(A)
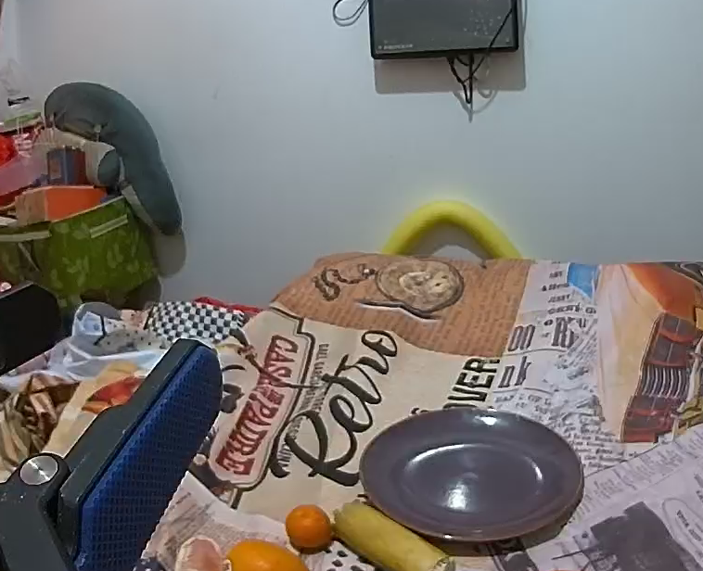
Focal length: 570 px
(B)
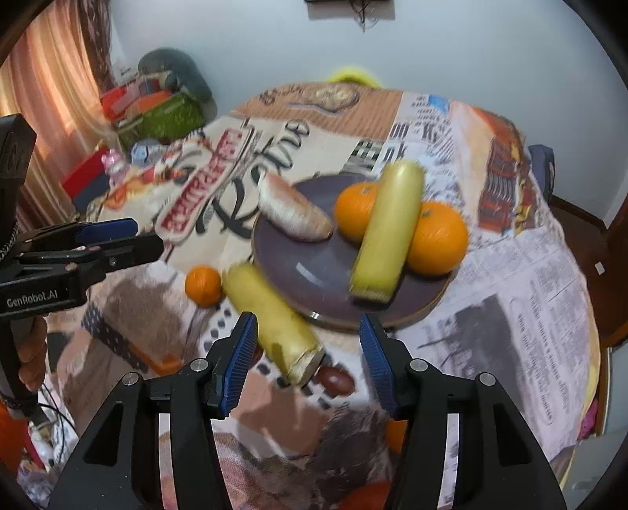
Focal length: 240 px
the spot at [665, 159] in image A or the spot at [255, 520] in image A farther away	The spot at [665, 159] in image A
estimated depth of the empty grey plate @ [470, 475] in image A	0.49 m
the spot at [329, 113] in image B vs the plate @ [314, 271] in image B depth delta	0.20 m
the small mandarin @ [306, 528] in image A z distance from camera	0.43 m
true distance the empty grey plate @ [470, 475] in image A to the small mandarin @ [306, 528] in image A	0.16 m
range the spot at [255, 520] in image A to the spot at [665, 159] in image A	1.37 m
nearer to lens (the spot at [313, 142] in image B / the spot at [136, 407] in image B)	The spot at [136, 407] in image B
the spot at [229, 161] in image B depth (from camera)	0.37 m
